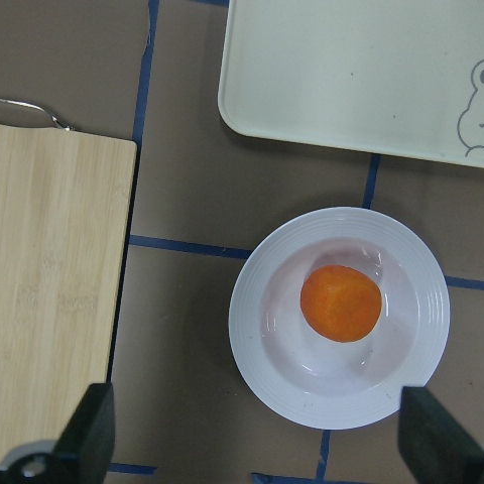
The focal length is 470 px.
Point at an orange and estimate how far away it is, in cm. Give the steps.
Position in the image: (341, 301)
Endpoints: (303, 284), (376, 321)
Size in pixels = √((376 − 303)² + (321 − 284)²) = 82 px
Actual size ≈ 7.3 cm
Distance from the camera = focal length × actual size / size in pixels = 470 × 7.3 / 82 = 41.8 cm
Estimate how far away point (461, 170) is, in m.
0.49
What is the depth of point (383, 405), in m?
0.48
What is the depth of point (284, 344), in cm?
48.2
